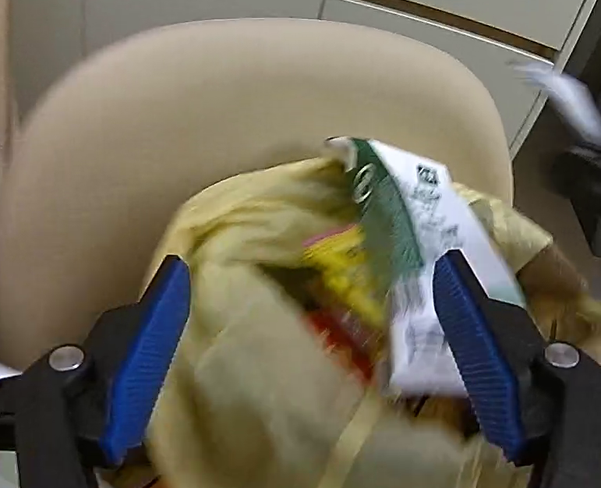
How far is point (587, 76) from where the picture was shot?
2.101 m

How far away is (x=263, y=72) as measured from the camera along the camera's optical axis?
254 millimetres

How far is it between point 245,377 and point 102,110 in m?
0.146

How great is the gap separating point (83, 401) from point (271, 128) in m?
0.214

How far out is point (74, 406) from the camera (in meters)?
0.072

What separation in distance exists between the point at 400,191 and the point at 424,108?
107mm

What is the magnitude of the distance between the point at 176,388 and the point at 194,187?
0.357ft

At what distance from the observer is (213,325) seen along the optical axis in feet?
0.620

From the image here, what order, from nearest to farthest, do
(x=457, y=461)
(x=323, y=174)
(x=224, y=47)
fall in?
(x=457, y=461)
(x=224, y=47)
(x=323, y=174)

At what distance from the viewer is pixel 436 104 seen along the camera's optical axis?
0.302 meters

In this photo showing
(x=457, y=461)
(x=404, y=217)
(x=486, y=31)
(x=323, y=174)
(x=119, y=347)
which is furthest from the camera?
(x=486, y=31)

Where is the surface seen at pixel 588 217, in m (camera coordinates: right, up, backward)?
(0.112, 0.005, -0.162)

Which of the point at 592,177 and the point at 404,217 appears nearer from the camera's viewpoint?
the point at 592,177

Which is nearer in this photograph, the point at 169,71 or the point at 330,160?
the point at 169,71

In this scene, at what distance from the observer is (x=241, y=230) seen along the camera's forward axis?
231 mm

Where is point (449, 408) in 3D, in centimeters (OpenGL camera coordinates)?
(5.5, -6.5, -16.9)

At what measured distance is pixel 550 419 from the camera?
0.067 metres

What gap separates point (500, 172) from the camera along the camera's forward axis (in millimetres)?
340

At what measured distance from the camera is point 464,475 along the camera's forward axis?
5.93 inches

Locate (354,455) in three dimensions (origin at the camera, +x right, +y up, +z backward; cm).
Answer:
(1.8, -7.3, -15.3)

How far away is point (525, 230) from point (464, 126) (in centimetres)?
8.7

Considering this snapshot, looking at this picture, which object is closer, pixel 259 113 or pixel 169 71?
pixel 169 71

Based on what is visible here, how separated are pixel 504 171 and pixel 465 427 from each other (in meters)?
0.237
